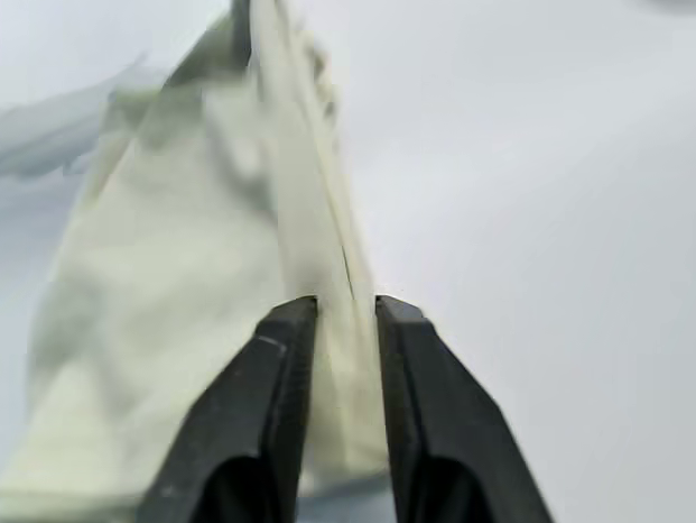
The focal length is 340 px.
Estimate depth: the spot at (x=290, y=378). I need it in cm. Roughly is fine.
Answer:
6 cm or so.
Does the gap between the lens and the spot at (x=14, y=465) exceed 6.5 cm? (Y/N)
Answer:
Y
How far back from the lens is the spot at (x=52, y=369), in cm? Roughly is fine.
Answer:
Maybe 13 cm.
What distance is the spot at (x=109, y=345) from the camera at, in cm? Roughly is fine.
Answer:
13 cm or so.
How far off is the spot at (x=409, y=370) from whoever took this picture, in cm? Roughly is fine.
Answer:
Looks like 6 cm.
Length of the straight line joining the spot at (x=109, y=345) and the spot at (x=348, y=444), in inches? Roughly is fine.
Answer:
Around 4 in, point to point.
